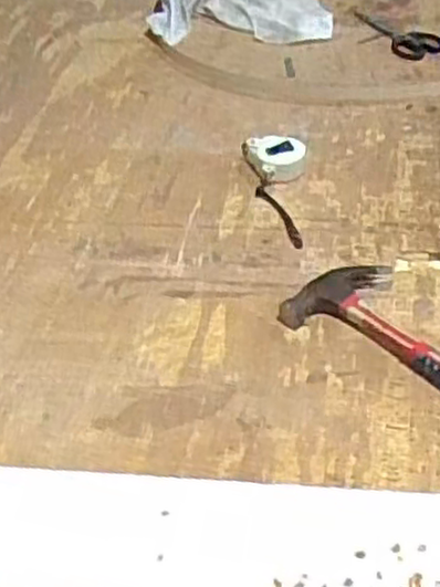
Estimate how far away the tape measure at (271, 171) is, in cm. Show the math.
Opposite edges: (298, 139), (294, 248)
Physical span ≈ 13.2 cm
Span in pixels = √((298 - 294)² + (248 - 139)²) = 109 px
Focal length ≈ 810 px
Depth = focal length · physical span / span in pixels = 810 · 13.2 / 109 = 98.1 cm
